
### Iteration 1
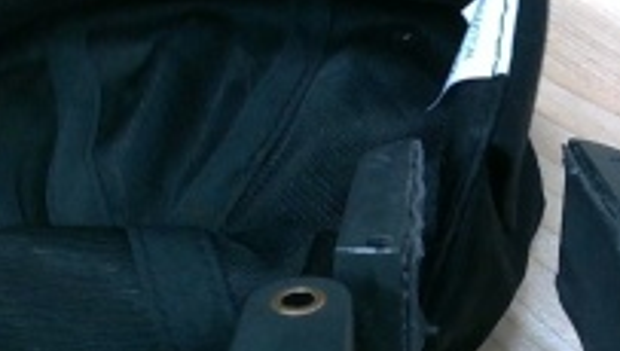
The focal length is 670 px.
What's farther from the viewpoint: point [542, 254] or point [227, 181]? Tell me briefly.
Looks like point [227, 181].
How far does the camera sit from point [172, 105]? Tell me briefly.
Maybe 20 centimeters.
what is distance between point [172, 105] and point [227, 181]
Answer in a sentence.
My estimate is 3 centimeters.
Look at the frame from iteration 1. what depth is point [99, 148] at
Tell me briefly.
Depth: 20 centimeters.

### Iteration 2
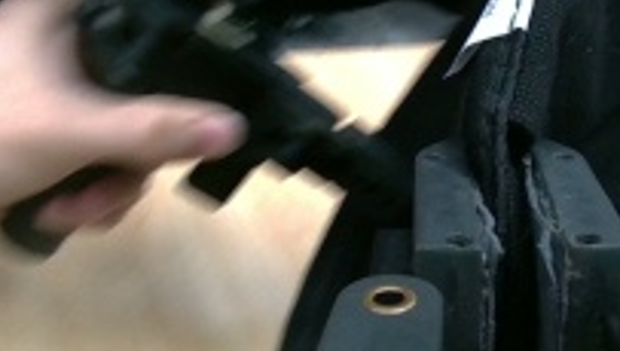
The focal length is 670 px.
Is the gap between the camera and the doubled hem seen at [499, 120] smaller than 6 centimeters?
no
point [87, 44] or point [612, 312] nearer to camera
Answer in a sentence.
Point [612, 312] is the nearer one.
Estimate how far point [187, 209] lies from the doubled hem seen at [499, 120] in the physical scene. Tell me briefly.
Approximately 26 centimeters.

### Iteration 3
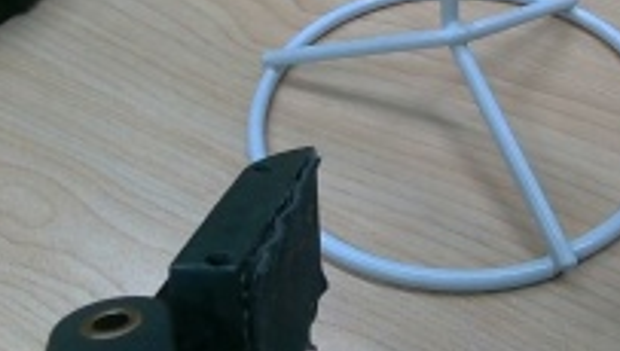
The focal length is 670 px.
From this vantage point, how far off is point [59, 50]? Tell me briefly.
Depth: 26 centimeters.
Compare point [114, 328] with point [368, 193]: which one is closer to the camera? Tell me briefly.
Going with point [114, 328].
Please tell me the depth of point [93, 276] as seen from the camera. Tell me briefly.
Approximately 19 centimeters.
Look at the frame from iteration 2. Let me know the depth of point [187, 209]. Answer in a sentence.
Its depth is about 35 centimeters.
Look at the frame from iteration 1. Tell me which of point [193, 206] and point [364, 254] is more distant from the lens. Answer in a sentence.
Point [193, 206] is further away.
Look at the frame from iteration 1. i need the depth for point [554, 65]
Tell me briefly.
Approximately 18 centimeters.
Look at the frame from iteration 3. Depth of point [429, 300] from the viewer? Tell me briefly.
17 centimeters.
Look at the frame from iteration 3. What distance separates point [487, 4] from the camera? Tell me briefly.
25 centimeters from the camera.
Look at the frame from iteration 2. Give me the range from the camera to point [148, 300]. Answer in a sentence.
It's roughly 30 centimeters from the lens.
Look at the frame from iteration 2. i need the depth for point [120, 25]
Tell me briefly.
About 20 centimeters from the camera.
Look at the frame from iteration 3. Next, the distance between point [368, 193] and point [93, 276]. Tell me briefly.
Best guess: 8 centimeters.
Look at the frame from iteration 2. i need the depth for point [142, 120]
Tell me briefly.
About 20 centimeters.
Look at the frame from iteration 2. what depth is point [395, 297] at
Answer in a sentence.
It's roughly 7 centimeters from the lens.
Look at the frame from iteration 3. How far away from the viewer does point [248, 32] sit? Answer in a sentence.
It's about 26 centimeters away.
